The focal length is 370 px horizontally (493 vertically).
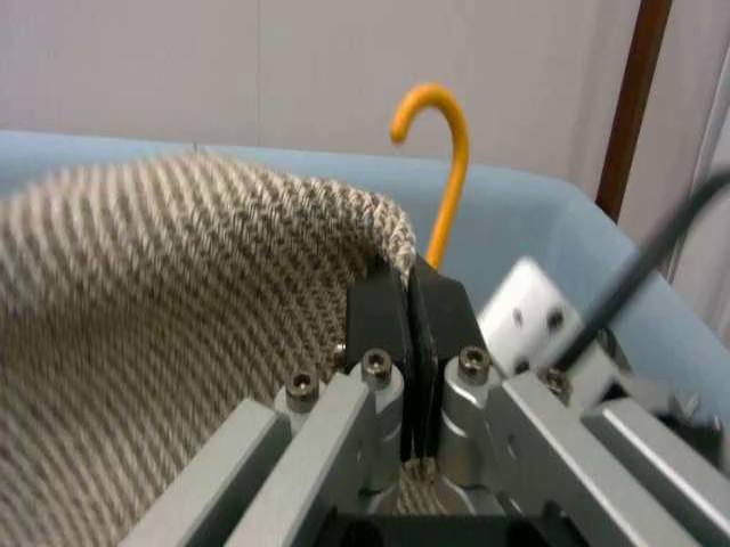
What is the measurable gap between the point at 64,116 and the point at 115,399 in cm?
67.0

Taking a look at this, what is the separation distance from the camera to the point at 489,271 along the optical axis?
0.708 metres

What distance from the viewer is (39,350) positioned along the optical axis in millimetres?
151

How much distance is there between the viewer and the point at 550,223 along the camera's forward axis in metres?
0.710

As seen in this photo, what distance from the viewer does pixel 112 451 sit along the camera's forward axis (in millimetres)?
164

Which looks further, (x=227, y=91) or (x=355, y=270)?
(x=227, y=91)

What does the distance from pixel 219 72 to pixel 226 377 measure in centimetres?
61.9

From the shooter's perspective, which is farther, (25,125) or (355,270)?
(25,125)

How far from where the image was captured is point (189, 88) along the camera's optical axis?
66.2 cm

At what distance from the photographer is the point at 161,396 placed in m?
0.165

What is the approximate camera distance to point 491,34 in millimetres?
739

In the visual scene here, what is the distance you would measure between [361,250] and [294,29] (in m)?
0.623

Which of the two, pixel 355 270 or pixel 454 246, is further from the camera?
pixel 454 246

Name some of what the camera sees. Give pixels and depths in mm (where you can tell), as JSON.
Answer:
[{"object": "hanger hook", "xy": [460, 148]}, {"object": "garment", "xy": [170, 309], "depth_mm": 158}]

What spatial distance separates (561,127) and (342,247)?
0.856 meters

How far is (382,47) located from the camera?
708 millimetres

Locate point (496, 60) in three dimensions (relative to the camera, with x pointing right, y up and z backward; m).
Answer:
(0.279, 0.332, -0.758)

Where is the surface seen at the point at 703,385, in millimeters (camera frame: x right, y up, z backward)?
(429, -104, -459)
